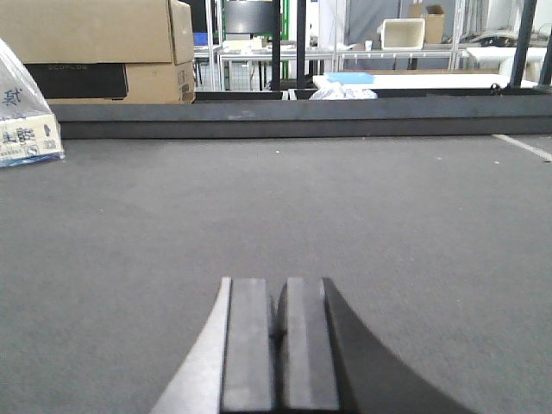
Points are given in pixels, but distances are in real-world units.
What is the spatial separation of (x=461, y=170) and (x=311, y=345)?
69.6cm

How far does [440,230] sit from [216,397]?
0.473m

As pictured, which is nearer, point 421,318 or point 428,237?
point 421,318

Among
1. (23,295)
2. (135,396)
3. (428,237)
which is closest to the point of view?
(135,396)

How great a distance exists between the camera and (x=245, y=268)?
1.405 feet

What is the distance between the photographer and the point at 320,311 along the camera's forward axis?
0.102 meters

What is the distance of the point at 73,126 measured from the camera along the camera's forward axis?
0.938m

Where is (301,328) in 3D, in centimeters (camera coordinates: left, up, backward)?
(-0.6, -3.0, -9.6)

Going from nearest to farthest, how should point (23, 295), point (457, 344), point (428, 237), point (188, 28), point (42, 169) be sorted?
point (457, 344), point (23, 295), point (428, 237), point (42, 169), point (188, 28)

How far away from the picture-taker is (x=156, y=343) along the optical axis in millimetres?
324

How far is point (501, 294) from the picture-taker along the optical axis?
0.382 metres

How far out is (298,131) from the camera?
959 millimetres

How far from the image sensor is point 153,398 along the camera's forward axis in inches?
10.90

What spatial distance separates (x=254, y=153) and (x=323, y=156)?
134mm

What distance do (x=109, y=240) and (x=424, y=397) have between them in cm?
46.7

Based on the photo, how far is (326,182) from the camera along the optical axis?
2.187ft

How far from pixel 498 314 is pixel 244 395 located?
342mm

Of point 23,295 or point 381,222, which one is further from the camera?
point 381,222

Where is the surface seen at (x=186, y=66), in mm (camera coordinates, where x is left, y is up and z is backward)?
(219, 312, -1056)

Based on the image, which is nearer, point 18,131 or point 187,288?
point 187,288

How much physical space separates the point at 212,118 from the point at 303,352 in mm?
891

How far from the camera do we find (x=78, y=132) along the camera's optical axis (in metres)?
0.943

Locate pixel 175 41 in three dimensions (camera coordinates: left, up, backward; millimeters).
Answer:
(221, 334, -946)
